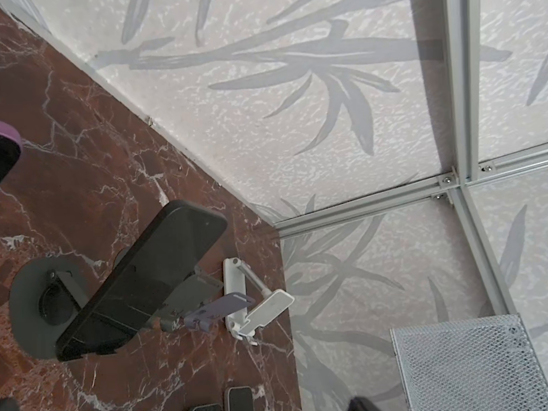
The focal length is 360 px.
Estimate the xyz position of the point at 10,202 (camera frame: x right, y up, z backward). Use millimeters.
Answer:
(-227, 3, -266)

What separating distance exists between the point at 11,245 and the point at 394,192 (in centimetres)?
75.9

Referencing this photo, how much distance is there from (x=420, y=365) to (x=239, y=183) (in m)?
0.431

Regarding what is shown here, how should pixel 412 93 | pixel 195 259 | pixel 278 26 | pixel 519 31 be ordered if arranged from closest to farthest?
pixel 195 259, pixel 278 26, pixel 519 31, pixel 412 93

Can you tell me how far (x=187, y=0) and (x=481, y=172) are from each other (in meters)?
0.644

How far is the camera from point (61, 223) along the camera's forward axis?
312 millimetres

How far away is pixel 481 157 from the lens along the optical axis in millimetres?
806

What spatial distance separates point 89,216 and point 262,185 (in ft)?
1.510

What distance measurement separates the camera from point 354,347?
0.803 m

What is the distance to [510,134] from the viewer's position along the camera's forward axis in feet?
2.474

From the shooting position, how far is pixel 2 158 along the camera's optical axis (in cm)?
13.5

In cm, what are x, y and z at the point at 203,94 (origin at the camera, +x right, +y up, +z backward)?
(-10.8, 15.4, -52.8)

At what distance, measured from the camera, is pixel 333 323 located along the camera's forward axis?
833 millimetres

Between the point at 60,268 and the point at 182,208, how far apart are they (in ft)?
0.547

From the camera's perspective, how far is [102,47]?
1.375ft

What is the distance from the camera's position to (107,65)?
44.1 centimetres

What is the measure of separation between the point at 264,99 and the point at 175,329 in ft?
1.123

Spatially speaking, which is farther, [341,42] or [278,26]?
[341,42]

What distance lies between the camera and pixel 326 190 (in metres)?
0.837

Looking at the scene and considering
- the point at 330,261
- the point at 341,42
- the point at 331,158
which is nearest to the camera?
the point at 341,42

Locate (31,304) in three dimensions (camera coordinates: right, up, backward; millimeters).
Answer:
(-204, -79, -261)

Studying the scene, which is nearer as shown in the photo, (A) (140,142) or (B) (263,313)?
(A) (140,142)

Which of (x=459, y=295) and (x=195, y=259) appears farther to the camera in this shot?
(x=459, y=295)
